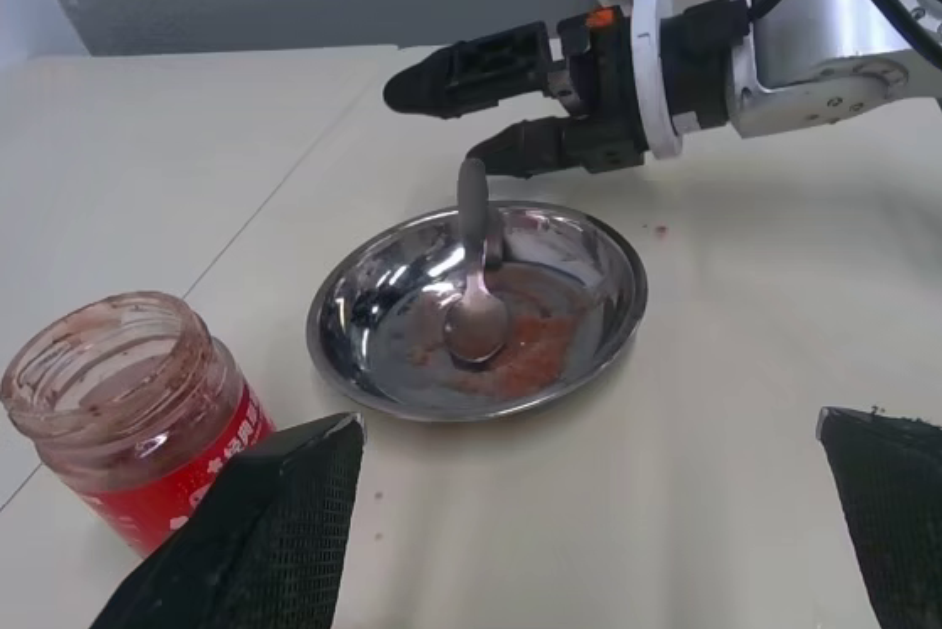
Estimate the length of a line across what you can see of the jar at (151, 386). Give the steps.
Real size: about 5.7 cm
Opposite edges: (60, 478), (208, 331)
Size in the image = sqrt((208 - 60)^2 + (478 - 331)^2) = 209 px
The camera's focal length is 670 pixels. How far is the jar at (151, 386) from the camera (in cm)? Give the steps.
Distance from the camera = focal length * real size / size in the image = 670 * 5.7 / 209 = 18.3 cm
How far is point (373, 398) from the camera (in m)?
0.254
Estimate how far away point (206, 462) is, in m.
0.199
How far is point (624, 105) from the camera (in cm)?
27.8
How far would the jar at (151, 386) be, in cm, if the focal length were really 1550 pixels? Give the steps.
Distance from the camera = focal length * real size / size in the image = 1550 * 5.7 / 209 = 42.3 cm
